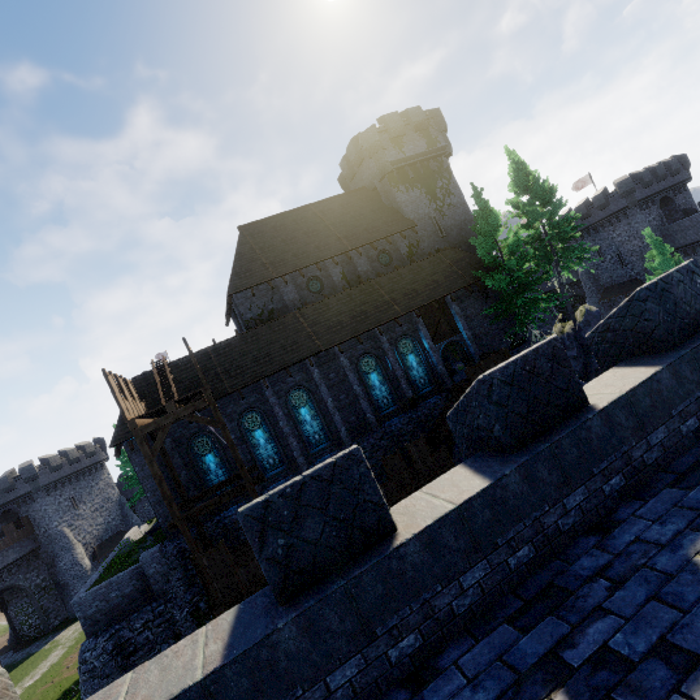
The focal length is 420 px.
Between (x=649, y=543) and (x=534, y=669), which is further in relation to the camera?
(x=649, y=543)

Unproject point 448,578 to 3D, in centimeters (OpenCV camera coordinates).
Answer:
(97, 226, 411)

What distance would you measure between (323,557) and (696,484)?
417cm

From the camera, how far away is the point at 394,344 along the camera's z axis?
27577mm

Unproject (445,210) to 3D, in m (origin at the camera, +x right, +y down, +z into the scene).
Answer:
(7.82, -11.46, 34.05)

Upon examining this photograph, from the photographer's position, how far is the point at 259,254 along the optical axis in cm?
2992

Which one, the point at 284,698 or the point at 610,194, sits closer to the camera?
the point at 284,698

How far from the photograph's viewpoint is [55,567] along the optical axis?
152ft

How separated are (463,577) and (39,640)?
57722 millimetres

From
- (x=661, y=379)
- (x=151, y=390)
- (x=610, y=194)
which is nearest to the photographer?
(x=661, y=379)

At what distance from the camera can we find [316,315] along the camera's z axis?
89.9ft

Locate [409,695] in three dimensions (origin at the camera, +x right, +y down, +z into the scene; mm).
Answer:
(519, 3029, 3641)

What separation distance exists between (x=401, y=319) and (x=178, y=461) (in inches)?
631

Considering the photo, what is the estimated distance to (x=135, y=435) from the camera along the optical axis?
53.0ft

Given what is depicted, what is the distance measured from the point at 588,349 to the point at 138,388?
29.5 meters

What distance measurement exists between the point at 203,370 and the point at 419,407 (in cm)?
1368

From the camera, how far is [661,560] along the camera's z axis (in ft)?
12.4

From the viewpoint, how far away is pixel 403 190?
33165 millimetres

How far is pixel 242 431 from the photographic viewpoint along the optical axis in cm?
2406

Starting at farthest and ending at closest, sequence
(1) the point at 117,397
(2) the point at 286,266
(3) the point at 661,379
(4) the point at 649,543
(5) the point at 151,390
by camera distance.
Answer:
(2) the point at 286,266 > (5) the point at 151,390 > (1) the point at 117,397 > (3) the point at 661,379 > (4) the point at 649,543

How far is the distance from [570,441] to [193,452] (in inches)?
870

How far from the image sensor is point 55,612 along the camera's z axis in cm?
4543

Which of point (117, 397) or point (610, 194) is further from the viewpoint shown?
point (610, 194)
